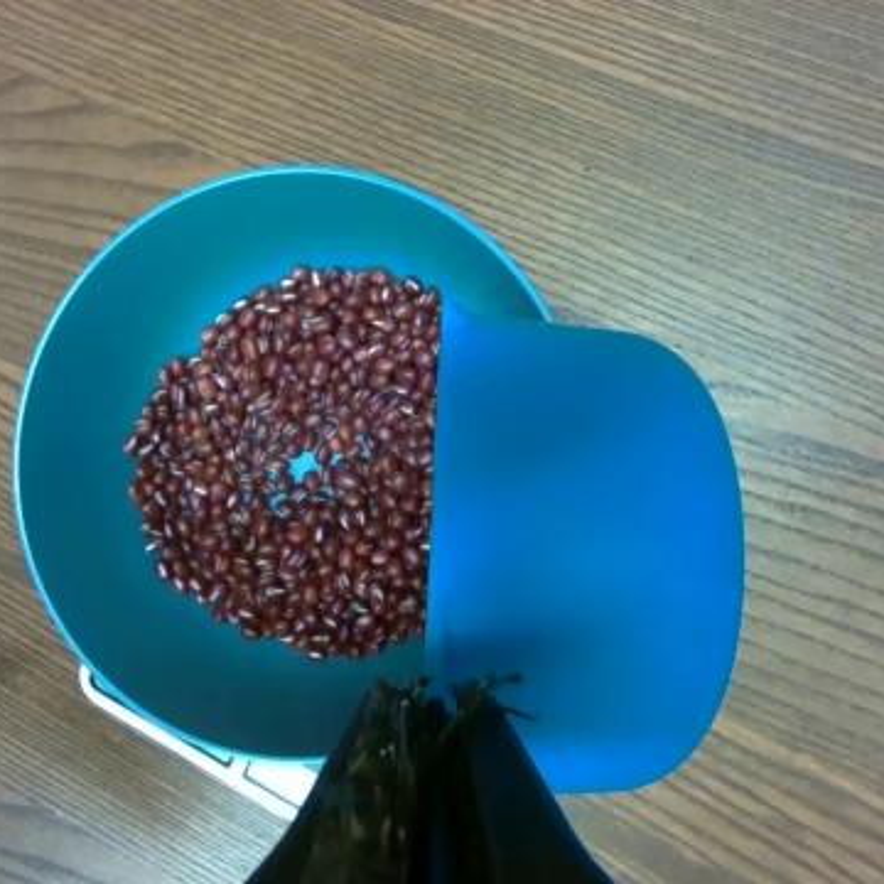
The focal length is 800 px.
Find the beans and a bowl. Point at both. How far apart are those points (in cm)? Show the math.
Beans: at (286, 492), depth ≈ 28.1 cm
Bowl: at (74, 492), depth ≈ 24.5 cm
Offset across the image ≈ 5.8 cm
Depth offset = 28.1 - 24.5 = 3.6 cm
Straight-line distance = √(offset across the image² + depth offset²) = √(5.8² + 3.6²) = 6.8 cm
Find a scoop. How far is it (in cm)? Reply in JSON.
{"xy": [593, 553], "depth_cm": 10.5}
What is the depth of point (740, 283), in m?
0.308
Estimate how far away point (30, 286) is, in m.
0.345
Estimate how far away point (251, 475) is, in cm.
28.1
